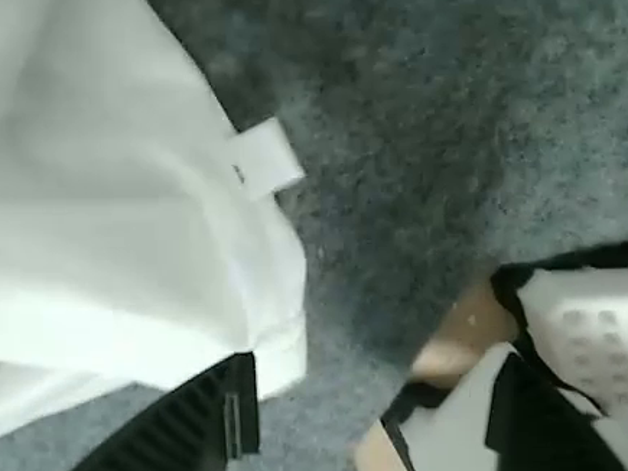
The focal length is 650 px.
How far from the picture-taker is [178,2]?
13.6cm

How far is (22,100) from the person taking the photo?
0.462 ft

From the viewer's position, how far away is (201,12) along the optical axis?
0.138 meters

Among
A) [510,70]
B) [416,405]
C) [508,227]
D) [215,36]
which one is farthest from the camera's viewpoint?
[416,405]

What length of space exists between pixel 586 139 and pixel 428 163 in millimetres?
44

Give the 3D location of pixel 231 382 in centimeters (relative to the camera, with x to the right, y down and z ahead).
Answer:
(-1.7, 3.1, 13.6)

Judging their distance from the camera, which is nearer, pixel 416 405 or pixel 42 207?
pixel 42 207

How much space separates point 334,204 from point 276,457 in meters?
0.084

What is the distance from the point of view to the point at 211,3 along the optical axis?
138mm

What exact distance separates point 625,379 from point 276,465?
108mm

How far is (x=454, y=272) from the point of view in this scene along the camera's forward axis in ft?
0.607

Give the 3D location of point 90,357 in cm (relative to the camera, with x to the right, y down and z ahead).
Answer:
(-5.2, 2.8, 14.9)

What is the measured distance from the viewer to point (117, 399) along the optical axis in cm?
17.7

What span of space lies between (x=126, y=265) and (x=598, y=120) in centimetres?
12.5

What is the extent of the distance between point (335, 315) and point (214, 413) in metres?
0.062

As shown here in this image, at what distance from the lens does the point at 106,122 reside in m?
0.145

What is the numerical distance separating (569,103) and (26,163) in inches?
5.20

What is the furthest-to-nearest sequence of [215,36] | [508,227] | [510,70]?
[508,227]
[510,70]
[215,36]

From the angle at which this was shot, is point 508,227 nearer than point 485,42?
No

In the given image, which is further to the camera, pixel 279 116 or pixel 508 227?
pixel 508 227

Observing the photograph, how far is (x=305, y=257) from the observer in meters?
0.171

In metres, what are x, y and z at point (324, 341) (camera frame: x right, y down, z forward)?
(0.003, 0.030, 0.184)

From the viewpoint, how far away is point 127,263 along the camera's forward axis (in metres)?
0.146
